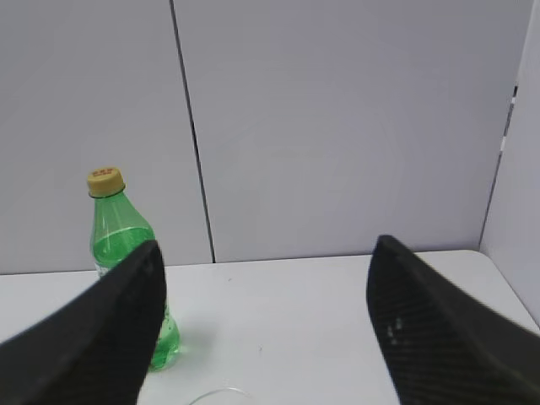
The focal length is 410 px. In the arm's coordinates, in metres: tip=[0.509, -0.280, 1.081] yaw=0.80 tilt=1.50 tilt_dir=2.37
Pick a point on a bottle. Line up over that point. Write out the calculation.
Bottle: pixel (121, 229)
Spot straight below the gripper: below the image
Gap right in the image ≈ -0.124 m
Gap up in the image ≈ 0.208 m
Image right, in the arm's axes = (cos(yaw), sin(yaw)) = (cos(0.80), sin(0.80)) = (0.697, 0.717)
Image up, in the arm's axes = (-sin(yaw), cos(yaw)) = (-0.717, 0.697)
Move = gap right × image right + gap up × image up = -0.124 × (0.697, 0.717) + 0.208 × (-0.717, 0.697) = (-0.236, 0.056) m
Goal = tip + move = (0.509, -0.280) + (-0.236, 0.056) = (0.273, -0.224) m
Distance to move = √((-0.236)² + 0.056²) = 0.243 m
Lined up already (within 0.02 m)? 0.243 ≥ 0.02, so no
